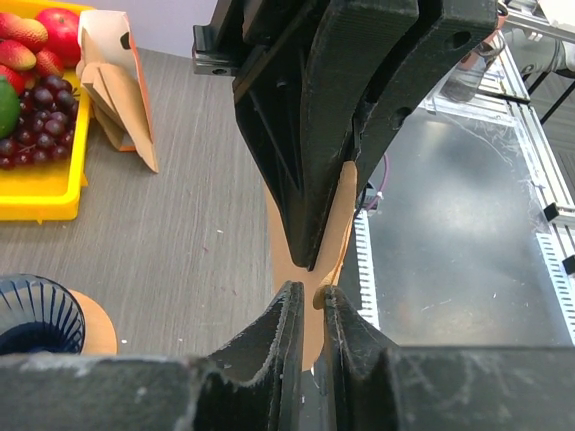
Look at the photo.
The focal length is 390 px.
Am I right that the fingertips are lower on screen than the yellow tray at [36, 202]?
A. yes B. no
A.
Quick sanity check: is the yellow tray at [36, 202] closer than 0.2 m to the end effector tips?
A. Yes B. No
B.
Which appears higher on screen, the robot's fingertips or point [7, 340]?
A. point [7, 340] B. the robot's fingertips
B.
